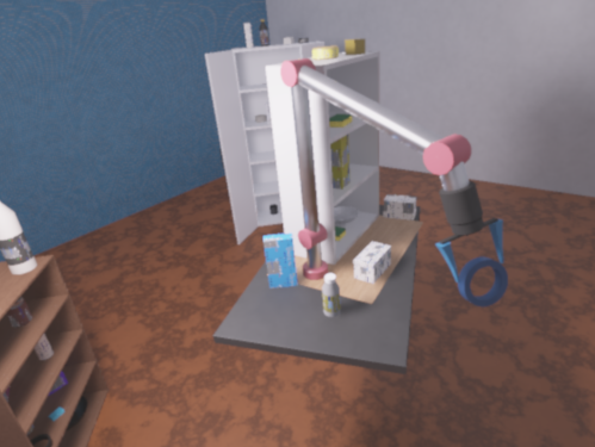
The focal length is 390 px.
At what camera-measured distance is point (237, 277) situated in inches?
112.82

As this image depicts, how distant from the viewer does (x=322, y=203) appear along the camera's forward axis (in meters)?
1.289

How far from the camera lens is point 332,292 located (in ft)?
3.593

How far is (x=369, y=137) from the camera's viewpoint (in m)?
1.540

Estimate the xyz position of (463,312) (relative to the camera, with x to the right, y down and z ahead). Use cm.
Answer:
(97.9, 52.5, 231.0)

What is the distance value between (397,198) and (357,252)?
13.97 inches

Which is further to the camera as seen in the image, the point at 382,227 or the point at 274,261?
the point at 382,227

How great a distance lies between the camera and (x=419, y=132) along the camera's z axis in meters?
0.803

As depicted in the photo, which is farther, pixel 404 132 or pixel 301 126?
pixel 301 126

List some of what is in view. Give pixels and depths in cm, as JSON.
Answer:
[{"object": "bottle", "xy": [330, 296], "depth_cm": 110.1}, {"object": "box", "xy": [280, 260], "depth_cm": 123.8}]

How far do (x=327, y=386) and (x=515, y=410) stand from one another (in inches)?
33.04

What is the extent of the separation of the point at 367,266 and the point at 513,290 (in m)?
1.686

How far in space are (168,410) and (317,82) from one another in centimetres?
167.6

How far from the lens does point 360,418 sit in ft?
5.769

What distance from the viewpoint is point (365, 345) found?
1.023m

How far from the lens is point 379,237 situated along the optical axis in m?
1.517

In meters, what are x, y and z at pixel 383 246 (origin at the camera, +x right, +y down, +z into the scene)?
(0.289, 0.075, 1.319)
